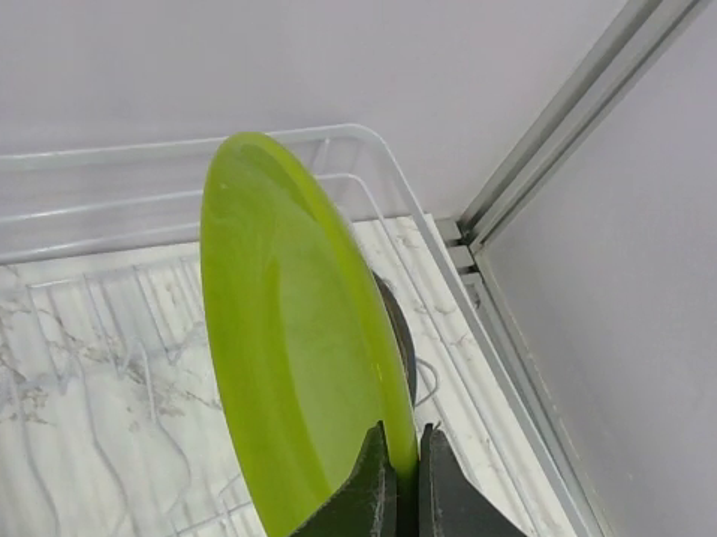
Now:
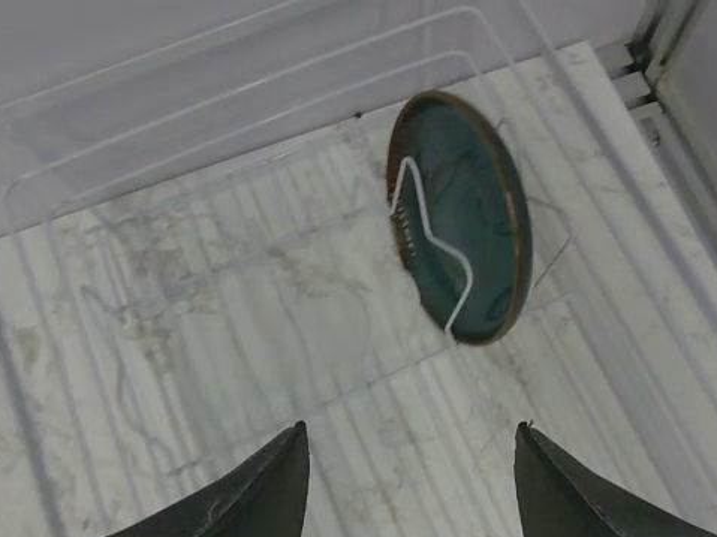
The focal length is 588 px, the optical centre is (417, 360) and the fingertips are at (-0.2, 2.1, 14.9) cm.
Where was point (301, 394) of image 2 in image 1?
[145, 523]
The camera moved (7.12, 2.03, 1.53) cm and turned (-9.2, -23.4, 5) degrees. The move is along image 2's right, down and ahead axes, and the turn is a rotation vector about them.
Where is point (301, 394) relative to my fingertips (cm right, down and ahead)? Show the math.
In image 1: (145, 523)
Lens distortion: small
Without the rotation = (145, 523) rotated by (9.2, 23.4, -5) degrees = (416, 425)
Disparity in x = 416 - 301 = 115 px
Pixels from centre = 416 - 417 = -1 px
Depth = (focal length * move right - pixels from centre * move ahead) / disparity = (588 * 7.12 - (-1) * 1.53) / 115 = (4186.56 - (-1.53)) / 115 = 4188.09 / 115 = 36.4 cm
Right of the camera = (x - centre x) * depth / focal length = (301 - 417) * 36.4 / 588 = -7.2 cm
Down from the camera = (y - centre y) * depth / focal length = (394 - 360) * 36.4 / 588 = 2.1 cm
Offset = (right, down, depth) - fingertips = (-7.2, 2.1, 36.4) - (-0.2, 2.1, 14.9) = (-7.0, 0.0, 21.5) cm
Would closing now pinch that exact spot? no
